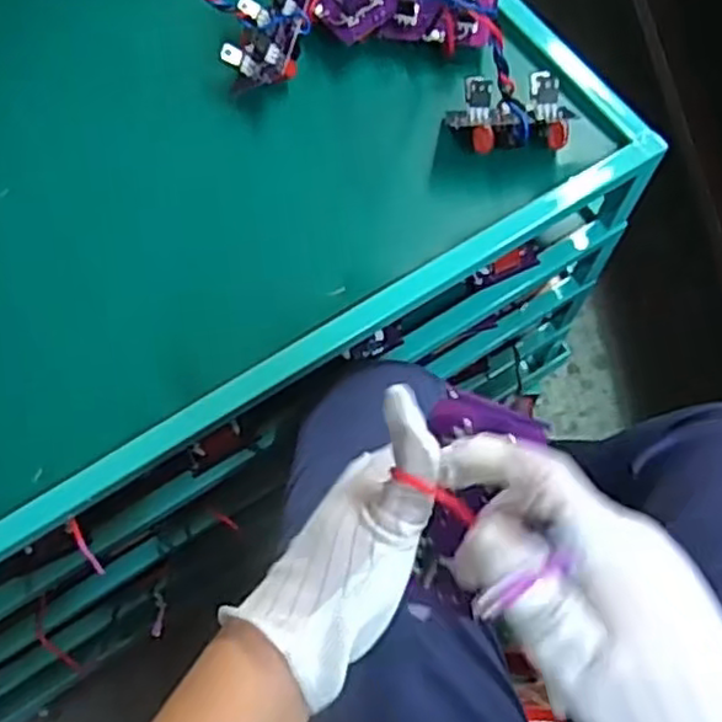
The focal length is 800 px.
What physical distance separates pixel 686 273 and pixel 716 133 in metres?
0.20

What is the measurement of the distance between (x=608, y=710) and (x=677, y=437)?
0.35 m

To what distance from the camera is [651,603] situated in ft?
1.01

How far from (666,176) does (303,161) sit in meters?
0.72

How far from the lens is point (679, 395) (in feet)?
3.98

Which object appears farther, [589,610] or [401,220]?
[401,220]

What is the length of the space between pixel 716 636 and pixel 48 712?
0.95 m

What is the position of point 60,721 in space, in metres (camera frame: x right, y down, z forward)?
(-0.384, 0.454, 1.054)

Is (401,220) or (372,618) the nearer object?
(372,618)

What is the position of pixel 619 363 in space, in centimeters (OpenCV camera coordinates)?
(39.3, -0.1, 125.8)

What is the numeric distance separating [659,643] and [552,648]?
0.04m

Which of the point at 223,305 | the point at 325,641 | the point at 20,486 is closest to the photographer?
the point at 325,641

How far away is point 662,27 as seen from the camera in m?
1.18

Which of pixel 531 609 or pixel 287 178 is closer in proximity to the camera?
pixel 531 609

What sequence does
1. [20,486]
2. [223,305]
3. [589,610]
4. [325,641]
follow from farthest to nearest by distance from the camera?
[223,305] > [20,486] > [325,641] > [589,610]

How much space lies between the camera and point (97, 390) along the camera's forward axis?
625mm

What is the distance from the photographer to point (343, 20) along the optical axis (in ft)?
2.21

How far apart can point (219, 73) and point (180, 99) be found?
0.04 meters

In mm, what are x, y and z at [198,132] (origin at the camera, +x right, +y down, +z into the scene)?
(-141, -199, 673)

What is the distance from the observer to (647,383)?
48.81 inches

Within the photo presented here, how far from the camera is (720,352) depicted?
1171mm

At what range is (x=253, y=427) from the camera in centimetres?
69.2

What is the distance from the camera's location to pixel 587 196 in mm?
647
